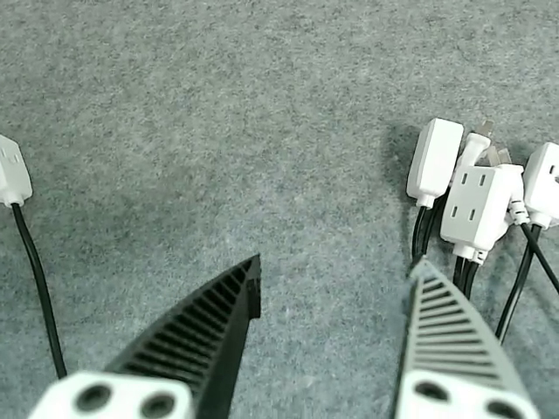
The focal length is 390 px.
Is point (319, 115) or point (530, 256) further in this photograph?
point (319, 115)

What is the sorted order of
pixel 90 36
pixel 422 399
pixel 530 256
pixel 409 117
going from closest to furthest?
pixel 422 399 < pixel 530 256 < pixel 409 117 < pixel 90 36

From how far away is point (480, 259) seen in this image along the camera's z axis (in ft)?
0.805

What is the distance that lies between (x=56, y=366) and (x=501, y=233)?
0.937 feet

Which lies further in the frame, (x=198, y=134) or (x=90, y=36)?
(x=90, y=36)

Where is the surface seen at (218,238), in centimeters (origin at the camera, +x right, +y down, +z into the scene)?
(-4.0, 1.9, 26.3)

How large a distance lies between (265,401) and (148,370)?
0.561ft

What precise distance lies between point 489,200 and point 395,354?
106 millimetres

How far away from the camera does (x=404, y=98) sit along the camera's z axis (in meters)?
0.289

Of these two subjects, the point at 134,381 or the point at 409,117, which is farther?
the point at 409,117

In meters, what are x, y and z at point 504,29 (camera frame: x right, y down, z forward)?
(0.173, -0.139, 0.303)

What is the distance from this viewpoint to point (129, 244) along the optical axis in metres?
0.265

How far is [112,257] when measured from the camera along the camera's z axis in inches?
10.35

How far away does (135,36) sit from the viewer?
316 millimetres

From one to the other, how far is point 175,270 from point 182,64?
6.29 inches

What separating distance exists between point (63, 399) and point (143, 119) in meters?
0.253

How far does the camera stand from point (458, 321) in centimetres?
9.3

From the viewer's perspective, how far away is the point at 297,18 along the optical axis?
1.031 ft

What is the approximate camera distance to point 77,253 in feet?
0.868

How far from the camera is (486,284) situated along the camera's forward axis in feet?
0.810

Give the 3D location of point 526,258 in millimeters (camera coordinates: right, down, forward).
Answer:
(149, 29, 239)

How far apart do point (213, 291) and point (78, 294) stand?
0.188m

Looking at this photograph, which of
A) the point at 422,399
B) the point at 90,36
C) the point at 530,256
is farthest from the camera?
the point at 90,36
